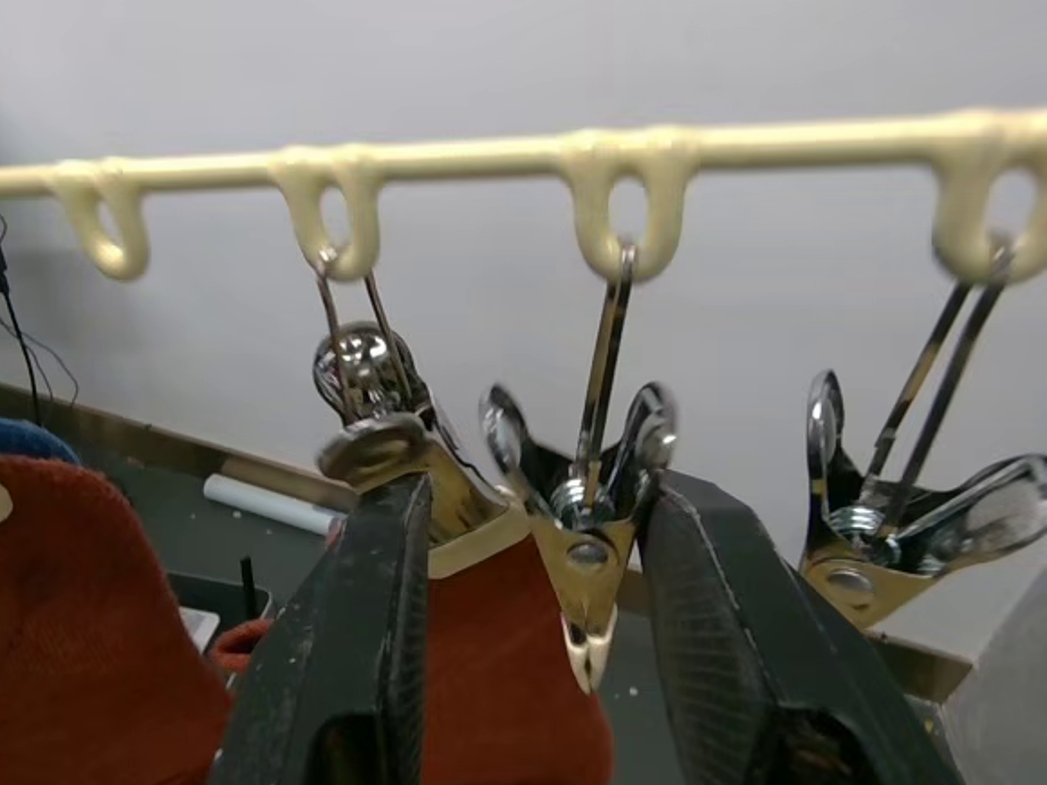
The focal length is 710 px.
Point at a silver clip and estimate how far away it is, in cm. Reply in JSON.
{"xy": [587, 500], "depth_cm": 10.3}
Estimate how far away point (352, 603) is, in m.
0.070
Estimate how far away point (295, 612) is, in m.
0.071
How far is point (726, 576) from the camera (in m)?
0.072
